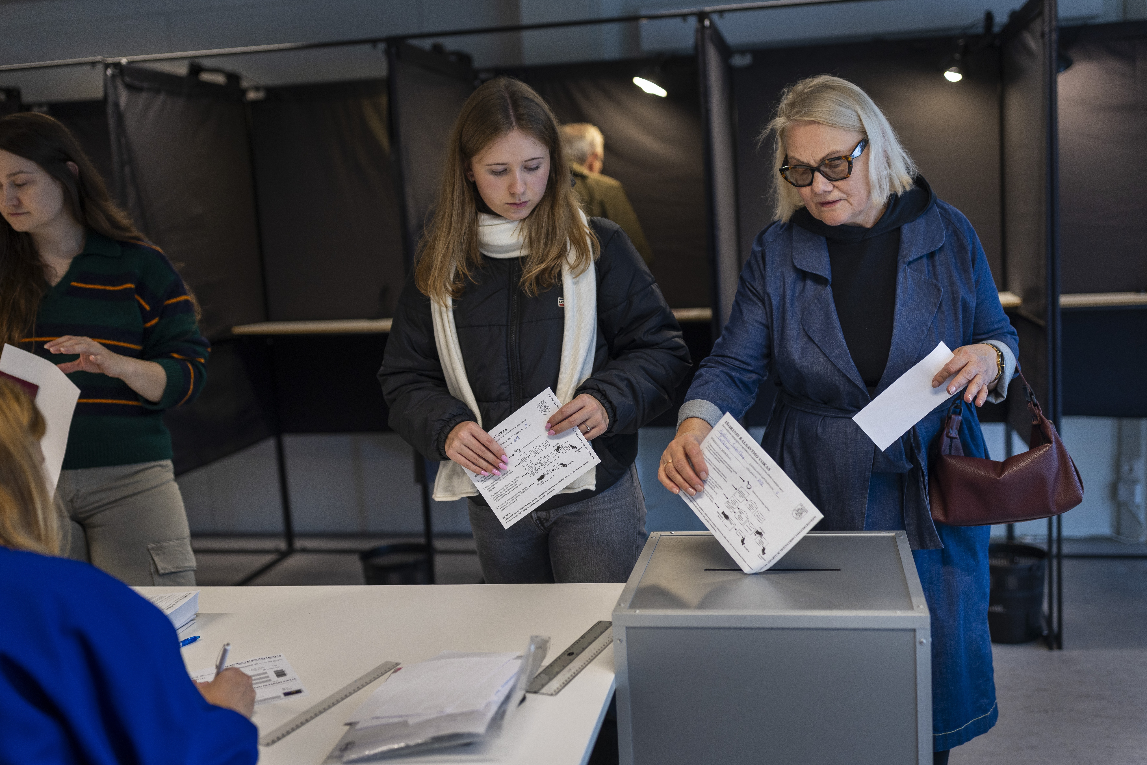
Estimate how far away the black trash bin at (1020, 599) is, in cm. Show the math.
Endpoints: (1017, 543), (1016, 643)
Physical size ≈ 33.7 cm
Size in the image = sqrt((1017 - 1016)^2 + (643 - 543)^2) = 100 px
Focal length ≈ 920 px
Depth = focal length * physical size / size in the image = 920 * 33.7 / 100 = 310.0 cm
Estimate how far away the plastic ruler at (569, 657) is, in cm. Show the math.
Endpoints: (532, 693), (611, 622)
Physical size ≈ 15.1 cm
Size in the image = sqrt((611 - 532)^2 + (693 - 622)^2) = 106 px
Depth = focal length * physical size / size in the image = 920 * 15.1 / 106 = 131.1 cm
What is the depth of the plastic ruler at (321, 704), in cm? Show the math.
Endpoints: (260, 744), (396, 661)
Physical size ≈ 21.4 cm
Size in the image = sqrt((396 - 260)^2 + (744 - 661)^2) = 159 px
Depth = focal length * physical size / size in the image = 920 * 21.4 / 159 = 123.8 cm
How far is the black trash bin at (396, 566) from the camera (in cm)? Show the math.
Endpoints: (362, 565), (432, 562)
Physical size ≈ 28.7 cm
Size in the image = sqrt((432 - 362)^2 + (565 - 562)^2) = 70 px
Depth = focal length * physical size / size in the image = 920 * 28.7 / 70 = 377.2 cm
